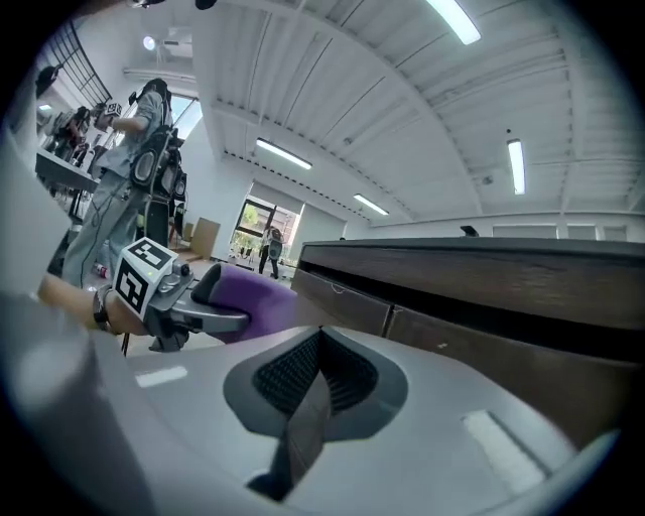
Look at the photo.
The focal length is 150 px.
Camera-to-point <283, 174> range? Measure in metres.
4.21m
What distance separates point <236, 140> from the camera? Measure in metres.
2.95m
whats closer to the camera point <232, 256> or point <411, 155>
point <411, 155>
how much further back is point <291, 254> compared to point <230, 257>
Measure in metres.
1.24m
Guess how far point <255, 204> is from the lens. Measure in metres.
4.34m
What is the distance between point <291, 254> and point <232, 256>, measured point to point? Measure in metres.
1.85m
